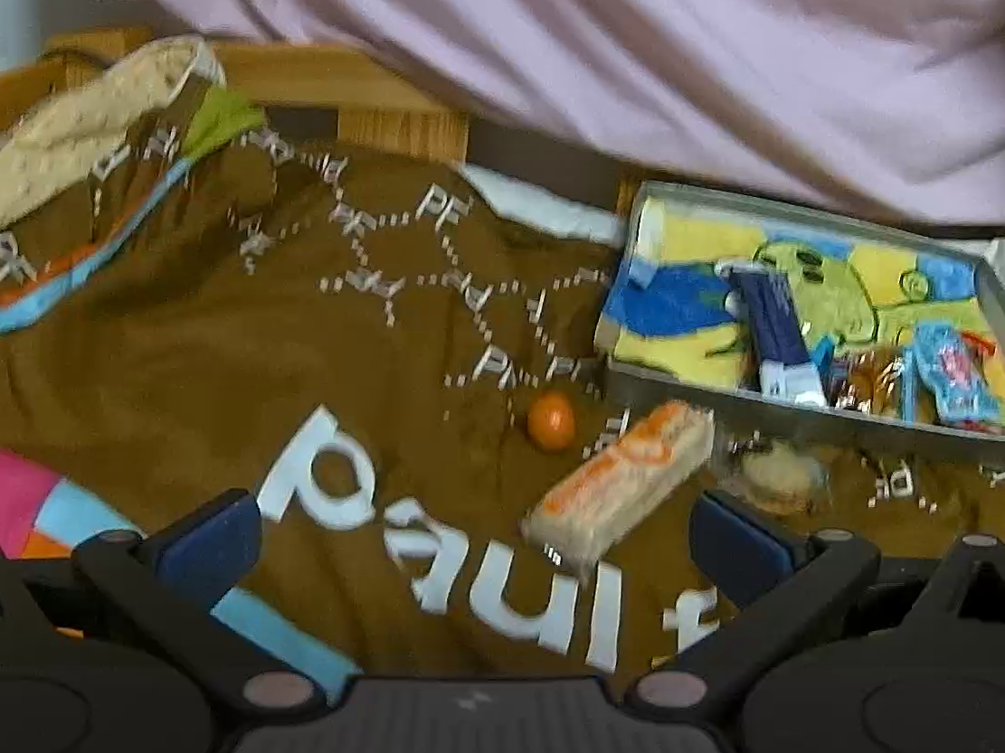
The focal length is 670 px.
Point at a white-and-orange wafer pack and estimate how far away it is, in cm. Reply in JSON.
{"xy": [618, 484], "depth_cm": 32.2}
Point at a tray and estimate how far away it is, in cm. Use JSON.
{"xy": [833, 425], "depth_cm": 37.7}
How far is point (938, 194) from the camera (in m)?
0.548
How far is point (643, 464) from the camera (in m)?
0.333
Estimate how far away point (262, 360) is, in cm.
32.9
